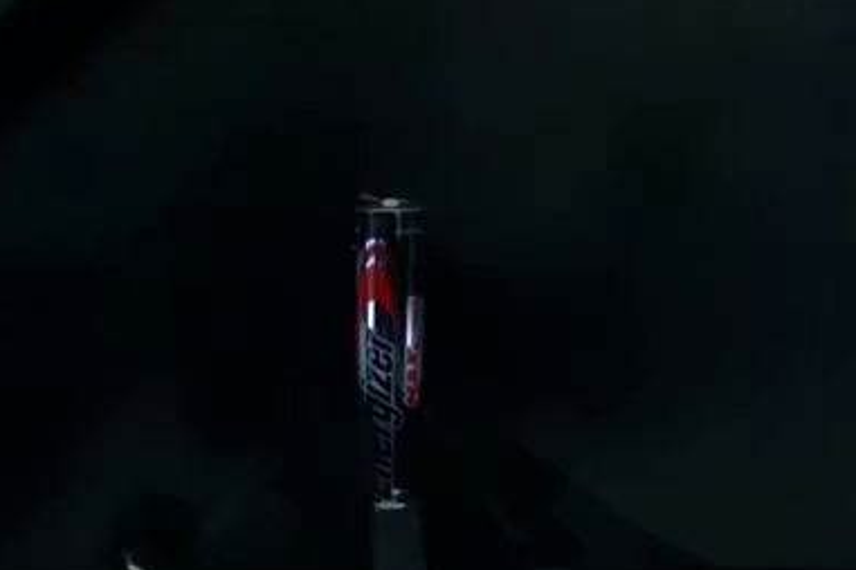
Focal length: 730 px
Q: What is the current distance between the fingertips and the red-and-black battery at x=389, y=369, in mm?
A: 15
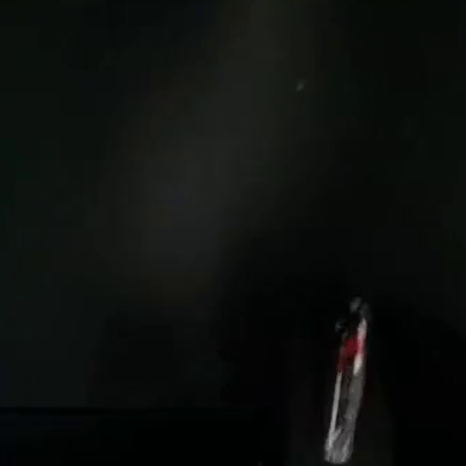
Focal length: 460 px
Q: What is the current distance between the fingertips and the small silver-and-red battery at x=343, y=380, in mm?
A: 33
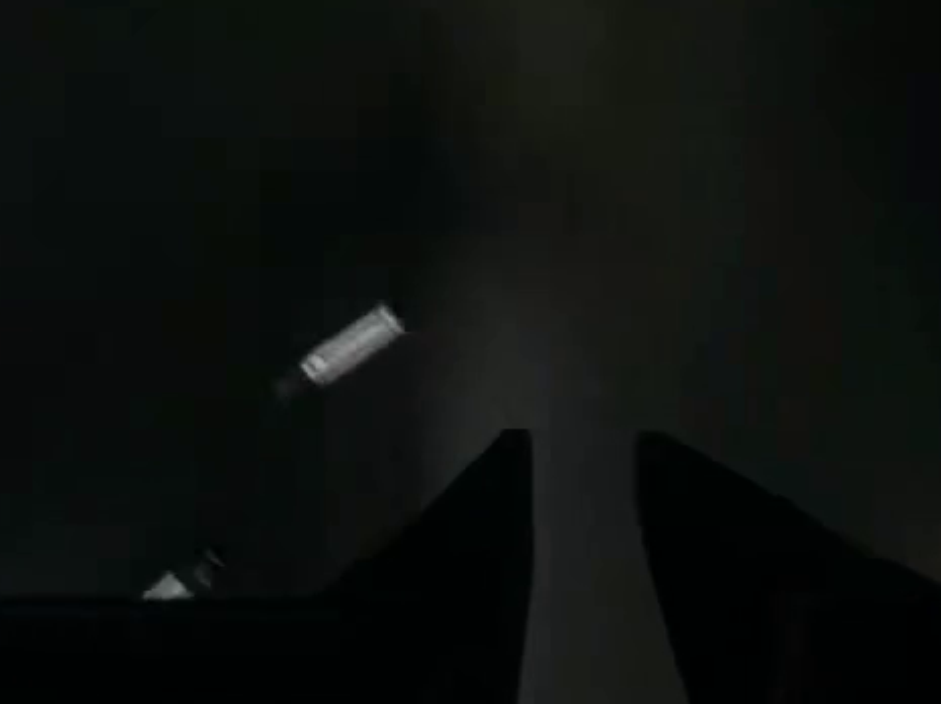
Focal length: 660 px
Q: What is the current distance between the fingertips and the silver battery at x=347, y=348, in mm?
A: 117
